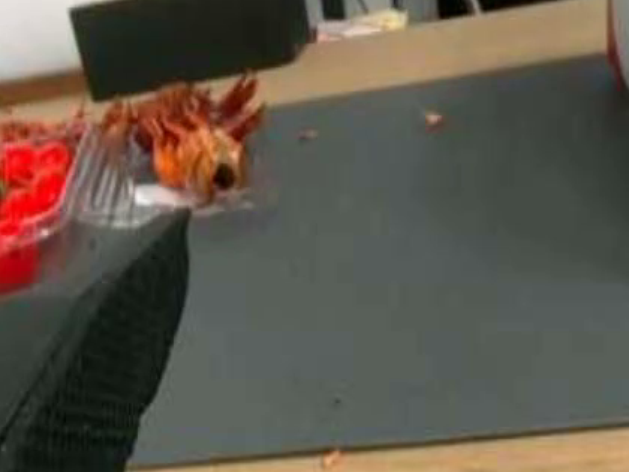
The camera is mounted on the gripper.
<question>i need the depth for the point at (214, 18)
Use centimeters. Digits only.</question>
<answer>76.8</answer>
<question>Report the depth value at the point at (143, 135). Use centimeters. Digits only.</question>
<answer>54.9</answer>
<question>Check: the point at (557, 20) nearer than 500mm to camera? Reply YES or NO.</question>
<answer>NO.</answer>
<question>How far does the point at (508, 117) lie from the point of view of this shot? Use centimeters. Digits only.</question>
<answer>46.7</answer>
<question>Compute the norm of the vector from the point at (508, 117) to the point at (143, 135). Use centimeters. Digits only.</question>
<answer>26.2</answer>
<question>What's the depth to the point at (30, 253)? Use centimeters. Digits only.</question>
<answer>41.0</answer>
